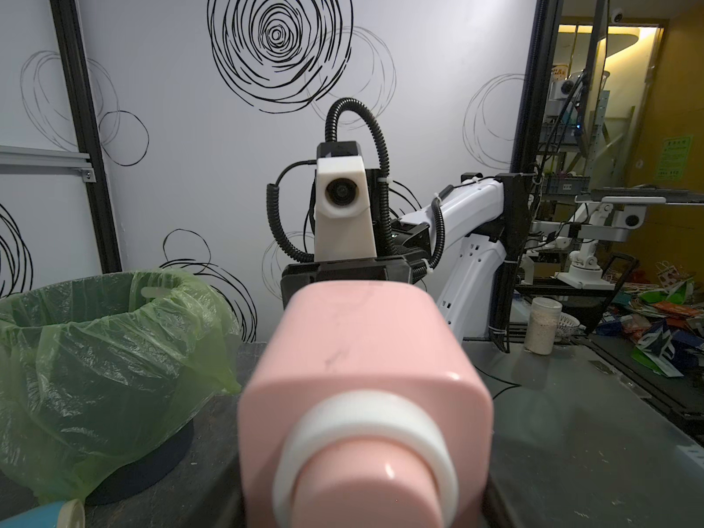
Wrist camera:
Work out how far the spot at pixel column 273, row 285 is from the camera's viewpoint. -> ~79.5 cm
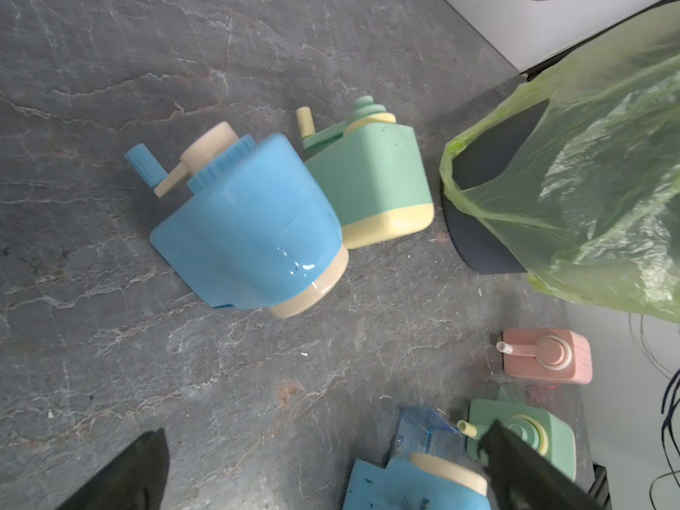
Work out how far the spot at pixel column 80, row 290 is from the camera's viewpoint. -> ~15.4 cm
